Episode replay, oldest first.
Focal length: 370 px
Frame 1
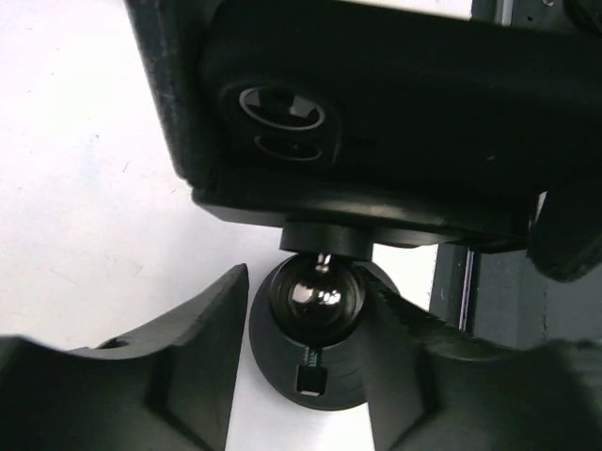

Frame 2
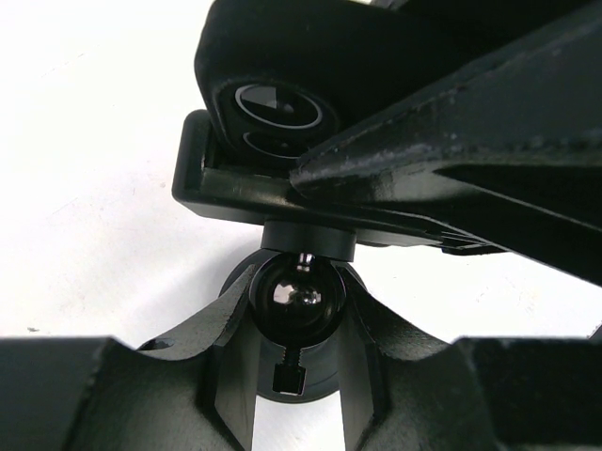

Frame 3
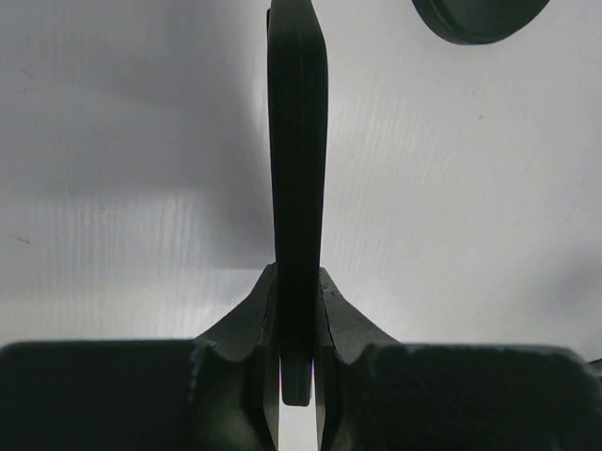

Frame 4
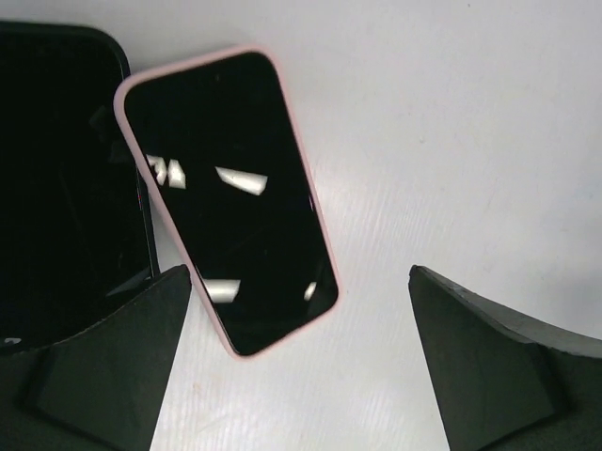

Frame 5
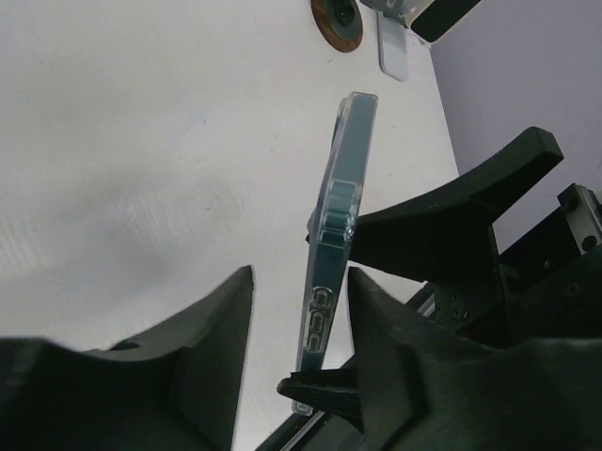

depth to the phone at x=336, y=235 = 11.5 cm
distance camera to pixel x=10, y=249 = 23.0 cm
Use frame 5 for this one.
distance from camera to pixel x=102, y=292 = 26.4 cm
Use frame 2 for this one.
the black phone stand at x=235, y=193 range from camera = 9.4 cm
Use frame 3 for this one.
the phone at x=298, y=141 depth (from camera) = 7.8 cm
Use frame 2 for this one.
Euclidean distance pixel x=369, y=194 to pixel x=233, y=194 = 3.7 cm
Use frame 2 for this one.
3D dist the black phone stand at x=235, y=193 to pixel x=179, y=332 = 3.6 cm
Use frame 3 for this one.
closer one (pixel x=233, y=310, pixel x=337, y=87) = Pixel x=233, y=310
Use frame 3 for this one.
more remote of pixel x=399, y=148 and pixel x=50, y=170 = Pixel x=399, y=148
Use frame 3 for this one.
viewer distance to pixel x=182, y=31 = 15.1 cm
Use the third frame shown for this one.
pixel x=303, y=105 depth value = 7.4 cm
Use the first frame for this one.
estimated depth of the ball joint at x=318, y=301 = 10.2 cm
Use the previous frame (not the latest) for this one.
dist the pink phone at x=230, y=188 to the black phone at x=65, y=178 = 6.9 cm
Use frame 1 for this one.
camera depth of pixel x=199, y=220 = 29.2 cm
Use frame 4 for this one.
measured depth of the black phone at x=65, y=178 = 15.2 cm
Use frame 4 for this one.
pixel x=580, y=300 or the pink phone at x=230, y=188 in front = The pink phone at x=230, y=188
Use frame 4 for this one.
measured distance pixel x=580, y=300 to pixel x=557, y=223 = 9.2 cm
